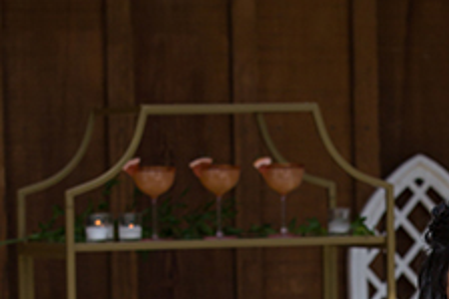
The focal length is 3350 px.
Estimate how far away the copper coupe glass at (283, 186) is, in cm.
946.2
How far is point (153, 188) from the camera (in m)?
9.201
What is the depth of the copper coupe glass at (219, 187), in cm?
934.1
